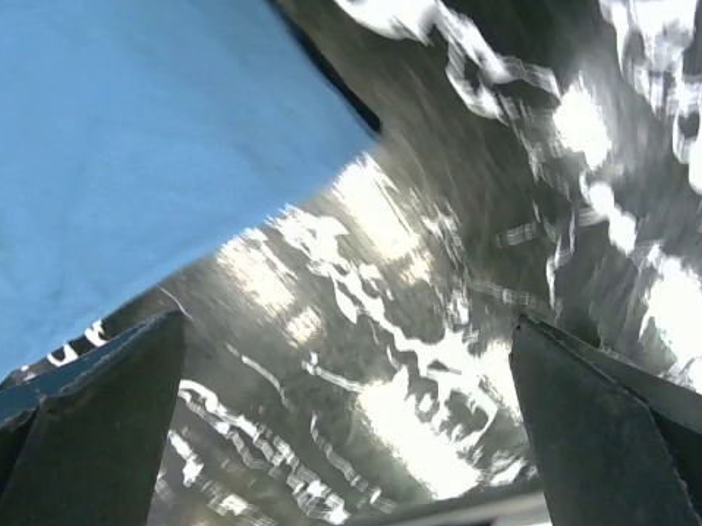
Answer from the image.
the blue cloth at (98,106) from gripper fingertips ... 14.1 cm
